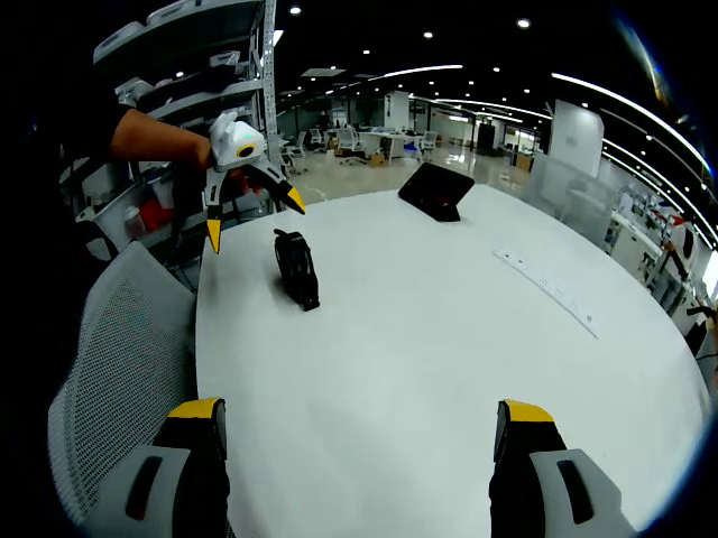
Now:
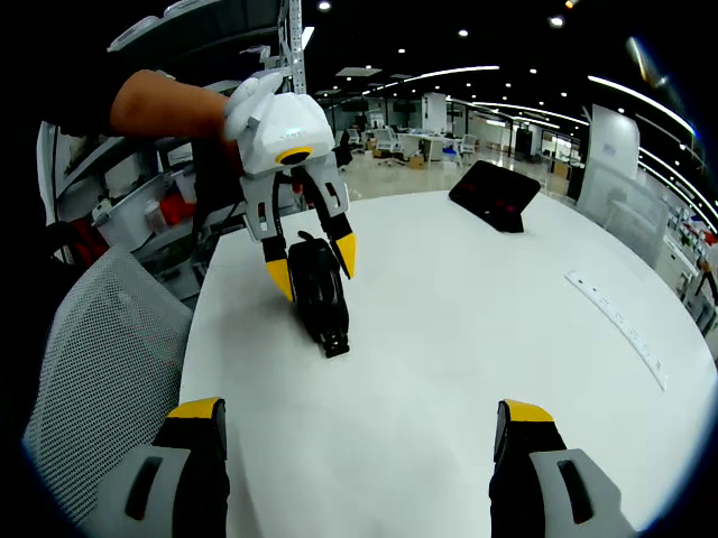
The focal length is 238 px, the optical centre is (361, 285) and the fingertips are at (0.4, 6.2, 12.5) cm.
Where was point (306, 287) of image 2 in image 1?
[289, 266]
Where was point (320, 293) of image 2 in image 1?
[299, 266]
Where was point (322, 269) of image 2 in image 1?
[300, 250]
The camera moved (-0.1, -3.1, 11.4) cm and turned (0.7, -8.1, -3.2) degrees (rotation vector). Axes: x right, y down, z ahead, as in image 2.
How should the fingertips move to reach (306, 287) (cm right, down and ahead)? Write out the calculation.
Same point in image 1: (289, 266)
Lens distortion: too large to triangulate
Depth ≈ 21.4 cm
Right of the camera ≈ -5.1 cm
Down from the camera ≈ 0.2 cm
From the fingertips = (right, down, depth) - fingertips = (-5.1, 0.2, 21.4) - (0.4, 6.2, 12.5) = (-5.5, -6.0, 8.9) cm
Between the fingers? no
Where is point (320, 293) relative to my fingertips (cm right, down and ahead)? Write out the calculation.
Same point in image 1: (299, 266)
Lens distortion: small
Corrected for the turn = (299, 266) rotated by (-0.7, 8.1, 3.2) degrees = (335, 267)
Disparity in y = 267 - 293 = -26 px
Pixels from centre = 267 - 285 = -18 px
Depth = (focal length · move down - pixels from centre · move ahead) / disparity = (238 · (-3.1) - (-18) · 11.4) / (-26) = (-737.8 - (-205.2)) / (-26) = -532.6 / (-26) = 20.5 cm
Right of the camera = (x - centre x) · depth / focal length = (320 - 361) · 20.5 / 238 = -3.5 cm
Down from the camera = (y - centre y) · depth / focal length = (293 - 285) · 20.5 / 238 = 0.7 cm
From the fingertips = (right, down, depth) - fingertips = (-3.5, 0.7, 20.5) - (0.4, 6.2, 12.5) = (-3.9, -5.5, 8.0) cm
Between the fingers? no
